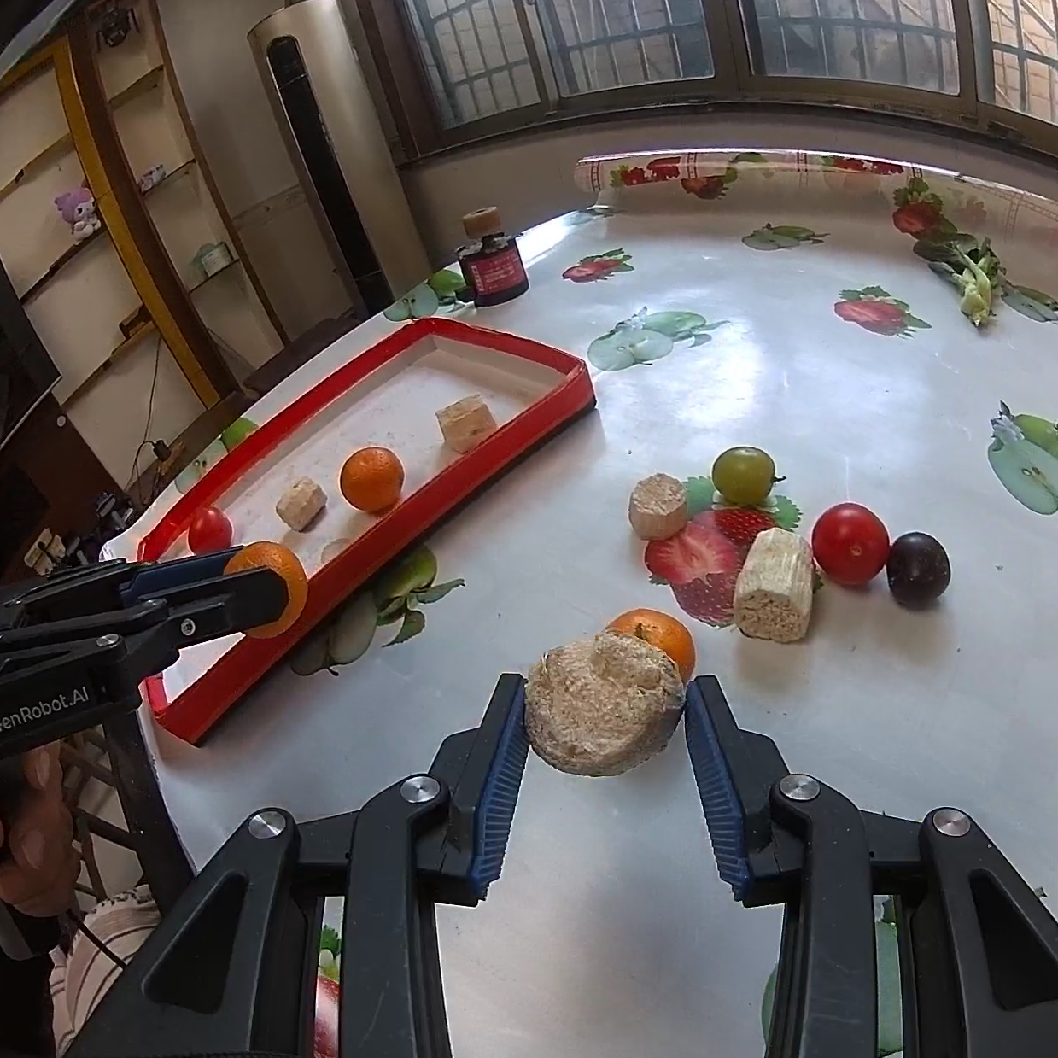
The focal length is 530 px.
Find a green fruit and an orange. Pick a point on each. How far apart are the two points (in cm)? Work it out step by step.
Green fruit: at (745, 472), depth ≈ 21.8 cm
Orange: at (655, 627), depth ≈ 16.9 cm
Offset in the image plane ≈ 7.3 cm
Depth offset = 21.8 − 16.9 = 4.9 cm
Distance = √(offset in the image plane² + depth offset²) = √(7.3² + 4.9²) = 8.8 cm
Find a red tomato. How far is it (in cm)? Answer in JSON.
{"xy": [849, 538], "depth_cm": 17.7}
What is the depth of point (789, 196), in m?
0.481
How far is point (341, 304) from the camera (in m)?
1.868
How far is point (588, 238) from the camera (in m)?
0.534
